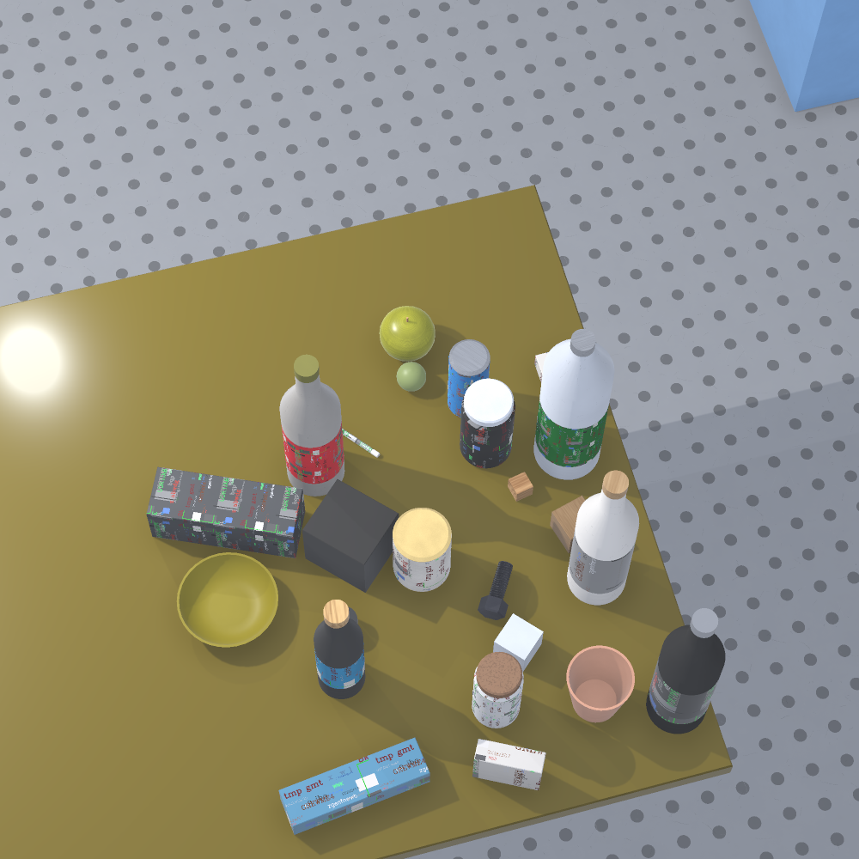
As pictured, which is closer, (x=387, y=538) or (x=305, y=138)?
(x=387, y=538)

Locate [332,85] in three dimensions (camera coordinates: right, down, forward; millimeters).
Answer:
(-172, -612, 3913)

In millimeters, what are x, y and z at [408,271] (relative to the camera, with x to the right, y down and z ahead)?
(-29, -219, 3036)

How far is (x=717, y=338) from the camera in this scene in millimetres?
3698

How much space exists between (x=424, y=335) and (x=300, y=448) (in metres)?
0.272

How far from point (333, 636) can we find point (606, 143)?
152.4 cm

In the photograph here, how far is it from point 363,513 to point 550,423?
26.1 cm

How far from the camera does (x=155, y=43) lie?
3.949 meters

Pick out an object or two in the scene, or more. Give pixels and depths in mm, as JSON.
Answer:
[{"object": "bottle", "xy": [339, 652], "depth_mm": 2630}, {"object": "box", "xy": [508, 764], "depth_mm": 2658}]

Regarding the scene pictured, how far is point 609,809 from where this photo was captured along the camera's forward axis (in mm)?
3346

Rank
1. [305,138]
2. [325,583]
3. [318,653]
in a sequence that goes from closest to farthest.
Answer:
[318,653]
[325,583]
[305,138]

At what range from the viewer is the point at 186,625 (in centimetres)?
277.6

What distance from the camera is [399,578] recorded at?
282.4 cm

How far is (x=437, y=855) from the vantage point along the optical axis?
10.871ft

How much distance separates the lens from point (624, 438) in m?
3.616

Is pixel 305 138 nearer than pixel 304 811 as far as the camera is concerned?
No

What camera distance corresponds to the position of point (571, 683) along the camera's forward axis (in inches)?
107.36

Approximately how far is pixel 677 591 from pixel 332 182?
94.7 cm
